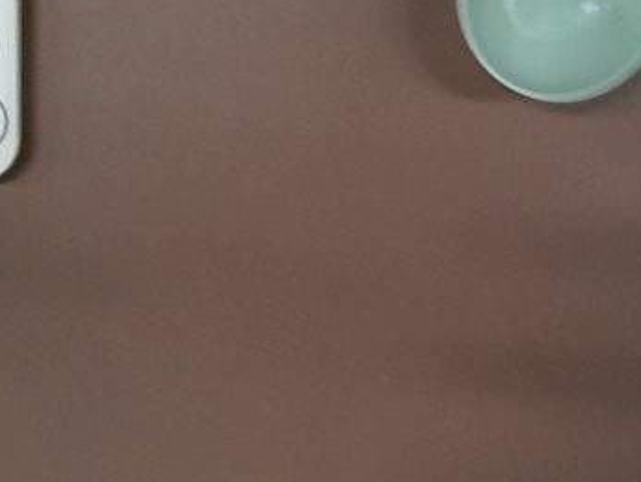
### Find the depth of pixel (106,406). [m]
0.553m

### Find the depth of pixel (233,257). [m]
0.516m

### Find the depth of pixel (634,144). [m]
0.468m

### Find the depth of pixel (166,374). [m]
0.542m

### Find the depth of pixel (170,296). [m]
0.528m

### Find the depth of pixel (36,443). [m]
0.567m

